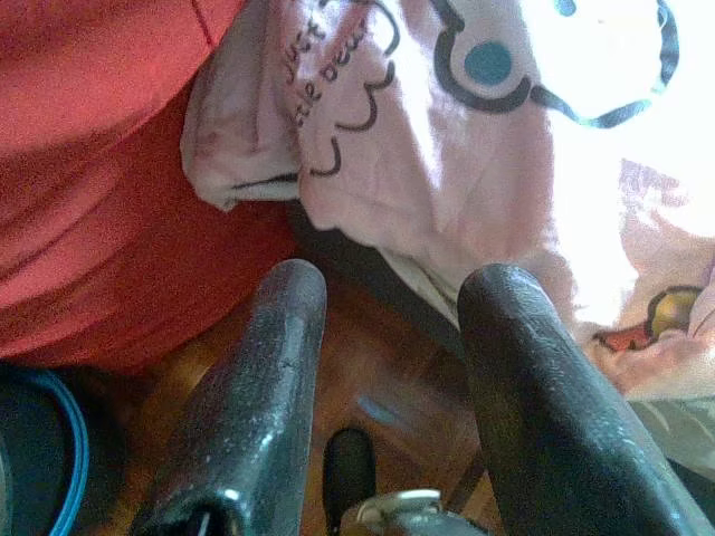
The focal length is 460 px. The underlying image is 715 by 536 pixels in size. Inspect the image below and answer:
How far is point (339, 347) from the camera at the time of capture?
671 mm

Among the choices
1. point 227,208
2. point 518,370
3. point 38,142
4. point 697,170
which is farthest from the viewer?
point 227,208

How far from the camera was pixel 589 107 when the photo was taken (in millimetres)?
258

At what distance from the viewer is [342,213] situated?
0.33m

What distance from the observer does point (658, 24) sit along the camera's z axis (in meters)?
0.28

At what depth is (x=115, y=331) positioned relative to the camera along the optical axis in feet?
1.57

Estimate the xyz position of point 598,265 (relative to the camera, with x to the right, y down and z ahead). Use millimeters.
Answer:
(146, -2, 267)

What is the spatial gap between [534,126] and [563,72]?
1.43 inches

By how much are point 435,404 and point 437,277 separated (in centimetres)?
33.3

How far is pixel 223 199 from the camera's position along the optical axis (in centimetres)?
45.5

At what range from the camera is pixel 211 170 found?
393 millimetres

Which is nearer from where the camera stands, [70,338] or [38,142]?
[38,142]

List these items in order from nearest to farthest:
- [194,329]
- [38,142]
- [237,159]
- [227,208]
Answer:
[38,142] → [237,159] → [227,208] → [194,329]

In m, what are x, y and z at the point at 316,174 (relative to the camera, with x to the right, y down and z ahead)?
(-0.027, -0.066, 0.321)

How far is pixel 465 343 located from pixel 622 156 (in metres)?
0.23

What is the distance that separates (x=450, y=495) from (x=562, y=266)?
1.575ft

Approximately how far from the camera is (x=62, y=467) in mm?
420

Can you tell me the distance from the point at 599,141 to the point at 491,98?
0.07 m

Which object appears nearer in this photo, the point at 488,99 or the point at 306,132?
the point at 488,99

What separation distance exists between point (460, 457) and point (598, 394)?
0.64 meters

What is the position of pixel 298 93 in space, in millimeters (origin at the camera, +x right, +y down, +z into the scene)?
(-38, -118, 304)

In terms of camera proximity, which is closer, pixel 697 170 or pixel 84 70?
pixel 84 70

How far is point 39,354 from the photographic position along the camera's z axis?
422 millimetres
